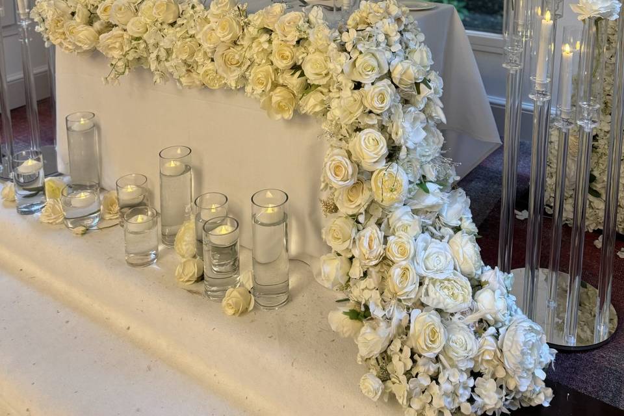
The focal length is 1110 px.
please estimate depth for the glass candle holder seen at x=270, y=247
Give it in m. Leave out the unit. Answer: 2.71
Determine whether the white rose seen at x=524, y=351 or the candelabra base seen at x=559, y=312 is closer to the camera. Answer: white rose
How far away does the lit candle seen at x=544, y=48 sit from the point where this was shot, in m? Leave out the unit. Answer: 2.63
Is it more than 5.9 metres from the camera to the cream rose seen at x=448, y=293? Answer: No.
